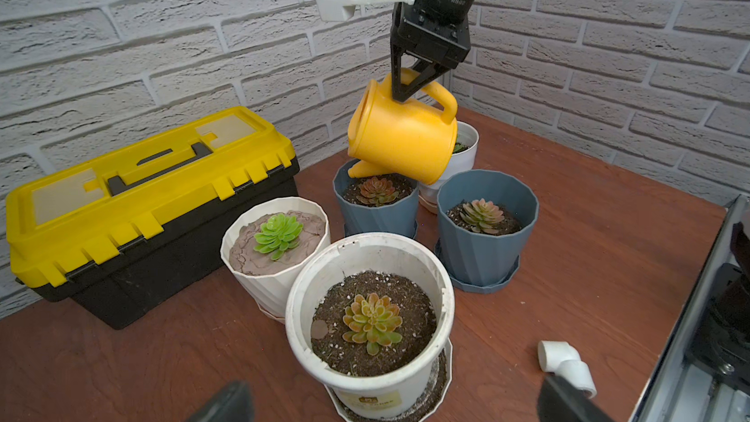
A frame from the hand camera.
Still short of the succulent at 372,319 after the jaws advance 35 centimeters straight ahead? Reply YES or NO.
NO

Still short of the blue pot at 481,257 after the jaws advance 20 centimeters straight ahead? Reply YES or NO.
YES

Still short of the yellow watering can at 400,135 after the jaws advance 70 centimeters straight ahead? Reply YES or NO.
NO

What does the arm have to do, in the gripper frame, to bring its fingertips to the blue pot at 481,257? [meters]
0.11 to the right, 0.14 down, 0.28 forward

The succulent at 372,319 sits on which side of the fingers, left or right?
left

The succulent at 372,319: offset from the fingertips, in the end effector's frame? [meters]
0.03 to the left, 0.14 down, 0.17 forward

